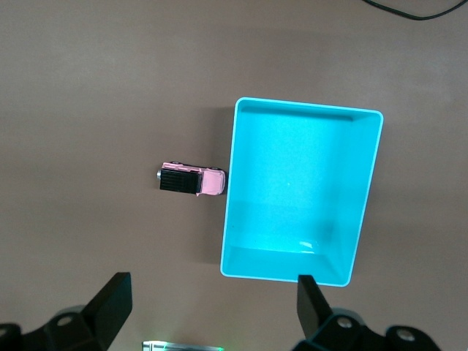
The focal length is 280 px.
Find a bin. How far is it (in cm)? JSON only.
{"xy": [365, 183], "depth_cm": 44.6}
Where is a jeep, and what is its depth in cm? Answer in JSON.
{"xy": [191, 180], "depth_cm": 52.1}
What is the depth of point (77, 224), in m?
0.57
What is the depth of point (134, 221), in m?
0.57
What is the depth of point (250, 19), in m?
0.49
